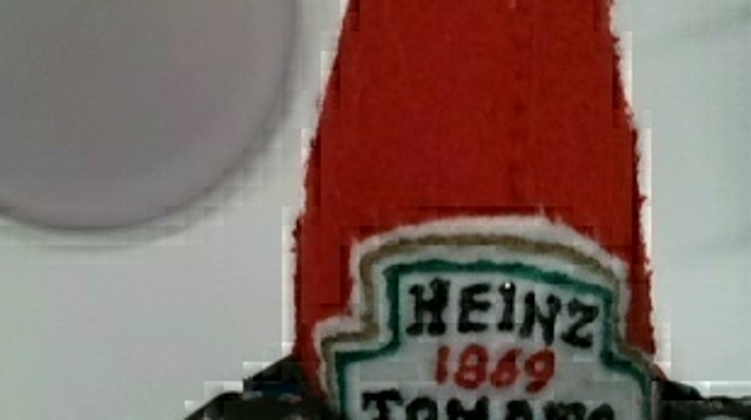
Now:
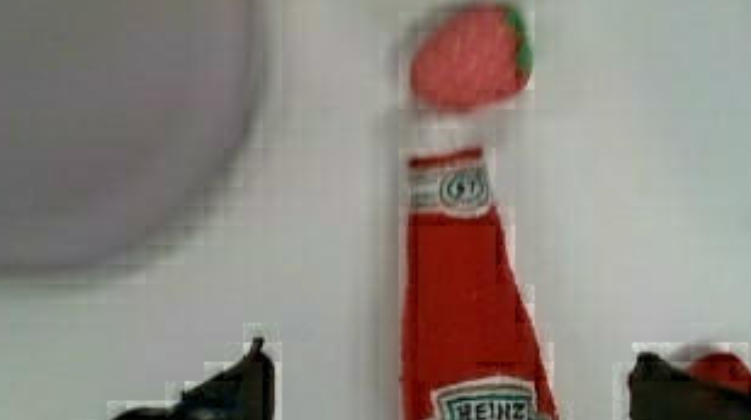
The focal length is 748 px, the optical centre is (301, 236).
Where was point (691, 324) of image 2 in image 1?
hidden
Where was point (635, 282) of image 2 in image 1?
hidden
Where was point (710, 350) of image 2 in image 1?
hidden
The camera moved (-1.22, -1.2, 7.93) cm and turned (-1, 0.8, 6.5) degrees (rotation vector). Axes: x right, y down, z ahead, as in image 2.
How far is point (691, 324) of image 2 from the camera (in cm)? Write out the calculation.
Match in image 1: hidden, so can't triangulate
Estimated depth ~ 35.7 cm
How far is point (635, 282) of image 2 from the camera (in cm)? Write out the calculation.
Match in image 1: hidden, so can't triangulate
Estimated depth ~ 35.8 cm
